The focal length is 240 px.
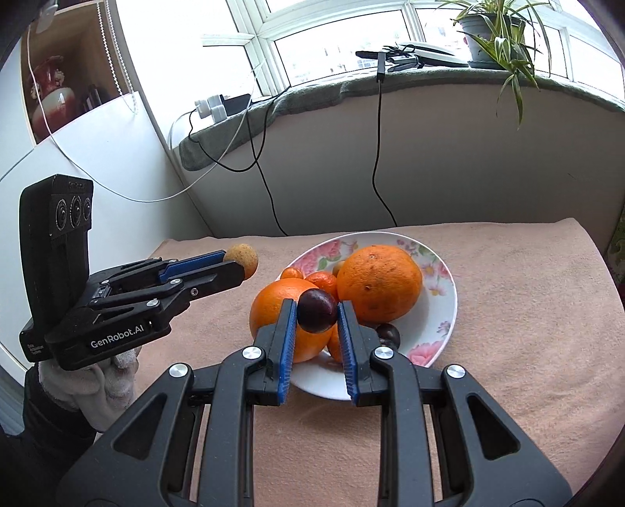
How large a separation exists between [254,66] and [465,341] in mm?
1274

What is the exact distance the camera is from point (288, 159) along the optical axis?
43.0cm

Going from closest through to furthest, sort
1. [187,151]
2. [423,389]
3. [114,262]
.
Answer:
1. [423,389]
2. [114,262]
3. [187,151]

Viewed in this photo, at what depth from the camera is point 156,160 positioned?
485 millimetres

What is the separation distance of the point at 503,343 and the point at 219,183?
589 millimetres

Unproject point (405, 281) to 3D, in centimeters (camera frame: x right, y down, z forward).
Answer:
(6.9, 2.7, 17.1)

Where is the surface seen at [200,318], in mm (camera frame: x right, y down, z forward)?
(-150, 96, 285)

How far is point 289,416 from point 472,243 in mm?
265

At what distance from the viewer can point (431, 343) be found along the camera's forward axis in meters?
0.153

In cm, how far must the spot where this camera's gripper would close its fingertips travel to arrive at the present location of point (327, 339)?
4.5

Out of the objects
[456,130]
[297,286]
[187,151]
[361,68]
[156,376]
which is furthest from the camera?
[361,68]

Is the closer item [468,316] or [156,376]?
[468,316]

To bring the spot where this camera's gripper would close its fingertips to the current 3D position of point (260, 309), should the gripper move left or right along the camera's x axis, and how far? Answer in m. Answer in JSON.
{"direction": "left", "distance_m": 0.037}

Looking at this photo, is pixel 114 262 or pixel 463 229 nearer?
pixel 463 229

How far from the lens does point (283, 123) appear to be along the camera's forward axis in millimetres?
386

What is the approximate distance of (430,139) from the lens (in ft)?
1.085

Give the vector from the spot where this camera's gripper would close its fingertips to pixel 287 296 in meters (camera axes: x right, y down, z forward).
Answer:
(-0.018, -0.004, 0.026)

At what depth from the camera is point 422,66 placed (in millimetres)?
402

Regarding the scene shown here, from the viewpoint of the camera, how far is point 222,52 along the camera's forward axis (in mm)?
704

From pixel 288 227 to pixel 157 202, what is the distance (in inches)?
13.37

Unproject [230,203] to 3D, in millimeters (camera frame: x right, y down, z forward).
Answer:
(-204, -104, 557)

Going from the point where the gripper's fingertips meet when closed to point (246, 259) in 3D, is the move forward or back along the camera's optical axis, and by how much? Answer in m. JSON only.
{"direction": "forward", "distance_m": 0.048}

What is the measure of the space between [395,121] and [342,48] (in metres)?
0.890

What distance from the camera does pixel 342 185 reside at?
431 mm

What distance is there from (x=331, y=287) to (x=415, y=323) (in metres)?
0.083

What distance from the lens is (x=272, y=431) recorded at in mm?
153

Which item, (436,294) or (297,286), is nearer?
(297,286)
